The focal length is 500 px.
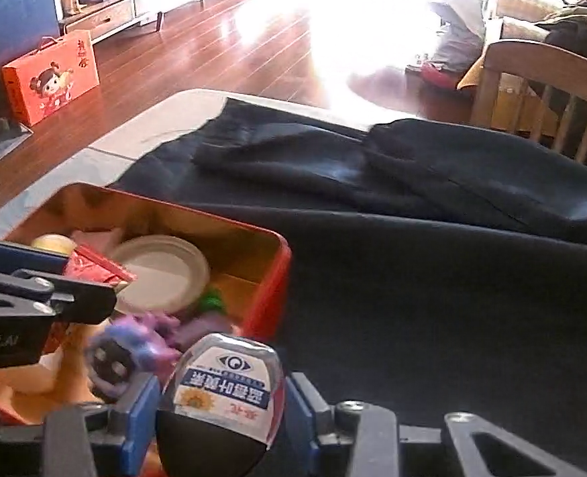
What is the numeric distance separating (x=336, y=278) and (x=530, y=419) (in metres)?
0.17

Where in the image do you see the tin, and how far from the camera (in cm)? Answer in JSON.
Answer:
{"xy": [261, 240], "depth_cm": 32.6}

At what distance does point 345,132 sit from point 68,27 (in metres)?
2.17

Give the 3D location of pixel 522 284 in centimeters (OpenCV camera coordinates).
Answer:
(17.1, 3.1, 34.2)

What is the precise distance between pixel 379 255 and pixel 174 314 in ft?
0.49

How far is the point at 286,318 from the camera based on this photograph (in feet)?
1.13

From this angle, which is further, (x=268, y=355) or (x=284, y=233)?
(x=284, y=233)

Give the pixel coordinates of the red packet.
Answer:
(93,270)

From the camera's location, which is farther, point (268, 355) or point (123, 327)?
point (123, 327)

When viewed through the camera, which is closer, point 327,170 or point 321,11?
point 327,170

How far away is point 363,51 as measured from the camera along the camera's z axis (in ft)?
9.45

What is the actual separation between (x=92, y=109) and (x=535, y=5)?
2.18 metres

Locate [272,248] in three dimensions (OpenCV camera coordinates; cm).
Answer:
(-1.4, 0.6, 32.5)

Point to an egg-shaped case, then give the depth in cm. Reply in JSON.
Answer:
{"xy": [224, 418], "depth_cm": 13.0}

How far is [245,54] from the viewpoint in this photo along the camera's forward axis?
2740 millimetres

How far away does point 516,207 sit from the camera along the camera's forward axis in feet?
1.31

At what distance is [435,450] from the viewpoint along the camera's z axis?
8.8 centimetres

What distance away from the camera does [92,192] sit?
1.150 feet

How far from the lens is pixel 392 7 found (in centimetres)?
332.8

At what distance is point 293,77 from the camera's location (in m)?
2.51
